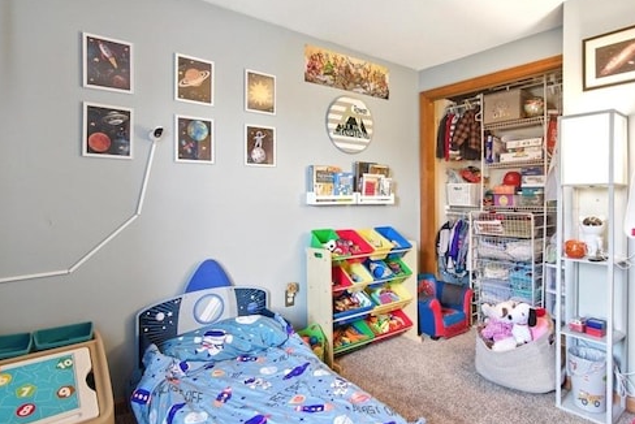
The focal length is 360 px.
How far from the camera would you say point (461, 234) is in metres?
3.77

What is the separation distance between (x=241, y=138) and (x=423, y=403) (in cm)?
211

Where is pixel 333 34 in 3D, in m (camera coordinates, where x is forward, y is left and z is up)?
(2.88, -0.14, 1.42)

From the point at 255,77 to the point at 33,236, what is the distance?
163cm

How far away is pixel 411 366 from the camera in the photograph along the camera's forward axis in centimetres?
270

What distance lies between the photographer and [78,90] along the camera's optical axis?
2.10 m

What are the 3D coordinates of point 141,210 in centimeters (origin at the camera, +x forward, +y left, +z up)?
(229, 104, 1)

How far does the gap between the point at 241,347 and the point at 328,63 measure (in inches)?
89.4

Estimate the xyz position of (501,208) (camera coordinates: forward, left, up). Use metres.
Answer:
(3.58, -1.89, 0.03)

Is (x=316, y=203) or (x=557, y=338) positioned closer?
(x=557, y=338)

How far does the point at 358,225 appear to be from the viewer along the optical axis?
329cm

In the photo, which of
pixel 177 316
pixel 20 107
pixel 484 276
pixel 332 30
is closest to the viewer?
pixel 20 107

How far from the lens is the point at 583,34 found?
2.16 metres

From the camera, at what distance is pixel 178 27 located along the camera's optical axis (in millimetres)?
2394

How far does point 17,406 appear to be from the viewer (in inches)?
61.4

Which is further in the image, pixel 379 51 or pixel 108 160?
pixel 379 51

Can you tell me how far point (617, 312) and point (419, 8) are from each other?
2.32 meters

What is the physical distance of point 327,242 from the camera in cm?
292

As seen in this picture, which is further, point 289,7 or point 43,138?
point 289,7

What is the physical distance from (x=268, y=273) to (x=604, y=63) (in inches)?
103

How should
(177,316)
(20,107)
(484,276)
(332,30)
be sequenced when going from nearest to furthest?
(20,107) → (177,316) → (332,30) → (484,276)

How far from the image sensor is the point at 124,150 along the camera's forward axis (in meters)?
2.24

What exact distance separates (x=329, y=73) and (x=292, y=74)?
1.20 ft
